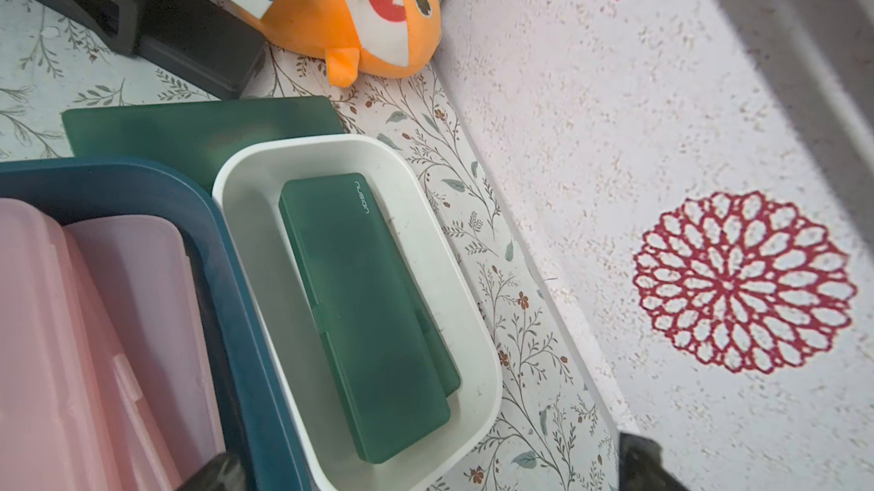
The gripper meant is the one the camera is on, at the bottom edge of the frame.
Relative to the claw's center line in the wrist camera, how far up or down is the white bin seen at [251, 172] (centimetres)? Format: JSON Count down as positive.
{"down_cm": -1.1}
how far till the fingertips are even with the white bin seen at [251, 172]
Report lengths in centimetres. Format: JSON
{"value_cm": 21.4}
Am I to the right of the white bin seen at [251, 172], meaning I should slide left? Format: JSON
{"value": true}
